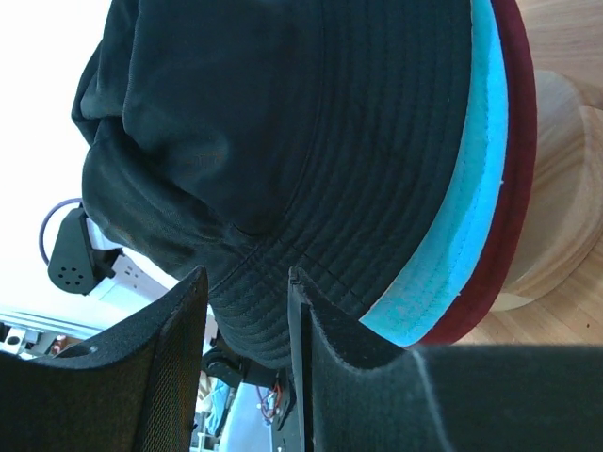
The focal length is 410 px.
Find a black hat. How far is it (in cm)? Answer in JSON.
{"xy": [268, 112], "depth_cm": 15.8}
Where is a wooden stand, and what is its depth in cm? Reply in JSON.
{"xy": [581, 154], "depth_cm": 19.5}
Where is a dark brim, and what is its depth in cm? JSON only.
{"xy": [348, 234], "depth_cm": 17.1}
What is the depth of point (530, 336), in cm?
22.3
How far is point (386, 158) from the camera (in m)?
0.161
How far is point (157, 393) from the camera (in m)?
0.073
